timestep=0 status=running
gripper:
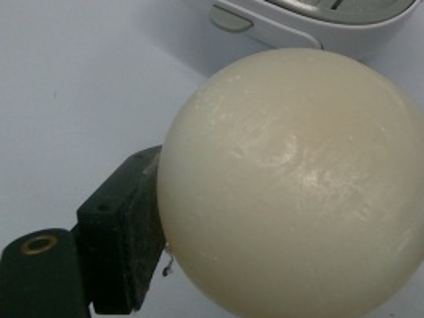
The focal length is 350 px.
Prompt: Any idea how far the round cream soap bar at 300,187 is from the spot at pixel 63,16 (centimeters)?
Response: 21.9 cm

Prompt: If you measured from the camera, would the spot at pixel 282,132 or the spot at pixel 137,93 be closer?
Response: The spot at pixel 282,132

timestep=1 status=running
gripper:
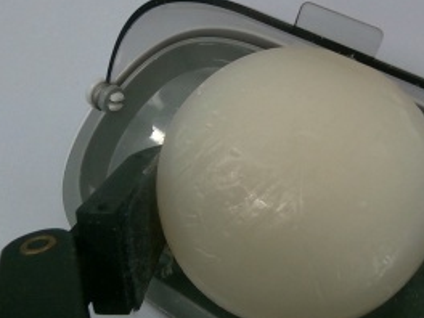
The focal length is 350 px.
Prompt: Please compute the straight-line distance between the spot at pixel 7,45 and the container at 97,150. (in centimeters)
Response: 13.8 cm

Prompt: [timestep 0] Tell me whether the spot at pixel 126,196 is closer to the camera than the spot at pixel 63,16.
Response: Yes

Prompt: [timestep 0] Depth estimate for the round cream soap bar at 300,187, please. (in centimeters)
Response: 5.7 cm

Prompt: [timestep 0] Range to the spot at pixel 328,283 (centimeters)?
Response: 5.6 cm

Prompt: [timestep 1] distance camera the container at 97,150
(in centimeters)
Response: 10.0 cm

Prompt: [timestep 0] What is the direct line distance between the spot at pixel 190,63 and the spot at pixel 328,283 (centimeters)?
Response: 15.9 cm

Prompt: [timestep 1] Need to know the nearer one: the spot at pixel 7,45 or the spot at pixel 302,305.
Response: The spot at pixel 302,305

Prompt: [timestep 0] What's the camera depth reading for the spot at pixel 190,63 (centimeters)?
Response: 19.4 cm

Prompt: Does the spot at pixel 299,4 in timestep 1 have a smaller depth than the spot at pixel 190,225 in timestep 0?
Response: No

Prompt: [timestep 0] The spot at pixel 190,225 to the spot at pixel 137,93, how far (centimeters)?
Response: 14.5 cm

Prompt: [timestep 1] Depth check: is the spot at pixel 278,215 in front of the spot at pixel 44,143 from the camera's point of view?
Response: Yes

